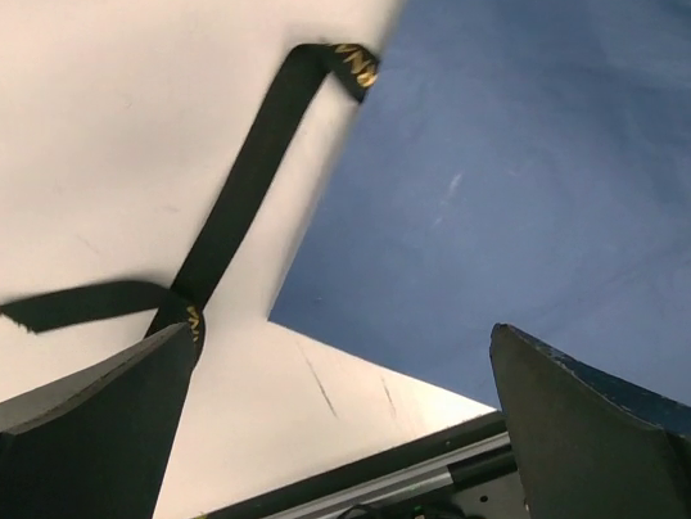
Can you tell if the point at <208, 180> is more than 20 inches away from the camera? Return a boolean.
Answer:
false
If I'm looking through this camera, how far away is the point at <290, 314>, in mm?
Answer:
about 324 millimeters
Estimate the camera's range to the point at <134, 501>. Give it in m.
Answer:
about 0.106 meters
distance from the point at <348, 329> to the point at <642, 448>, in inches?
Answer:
about 10.3 inches
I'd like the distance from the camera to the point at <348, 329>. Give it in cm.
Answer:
about 33.0 centimeters
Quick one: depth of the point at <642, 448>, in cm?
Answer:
about 7.2 centimeters
